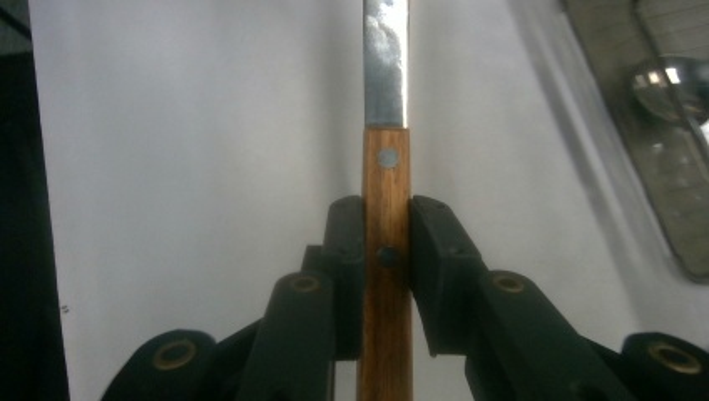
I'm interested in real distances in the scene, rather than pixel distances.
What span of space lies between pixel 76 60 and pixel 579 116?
22.5cm

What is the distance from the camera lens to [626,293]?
0.150 metres

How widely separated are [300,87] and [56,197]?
0.109 meters

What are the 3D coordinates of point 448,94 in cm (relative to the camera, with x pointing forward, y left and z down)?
(16.4, -4.3, -4.8)

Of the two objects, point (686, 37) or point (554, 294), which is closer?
point (554, 294)

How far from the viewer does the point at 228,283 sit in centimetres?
14.2

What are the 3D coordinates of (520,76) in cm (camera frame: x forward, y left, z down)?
(16.8, -7.7, -5.8)

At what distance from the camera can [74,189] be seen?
146 mm

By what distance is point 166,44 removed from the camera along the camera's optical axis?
0.160m

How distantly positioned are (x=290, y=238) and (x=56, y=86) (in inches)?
4.72

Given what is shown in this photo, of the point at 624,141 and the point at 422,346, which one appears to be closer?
the point at 422,346

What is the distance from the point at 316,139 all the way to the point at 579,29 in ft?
0.433

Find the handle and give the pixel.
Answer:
(385,164)

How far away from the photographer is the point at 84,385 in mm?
132

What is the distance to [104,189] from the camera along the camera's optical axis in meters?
0.146

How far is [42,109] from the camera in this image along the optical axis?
15.1cm

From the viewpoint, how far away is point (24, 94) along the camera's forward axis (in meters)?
0.160
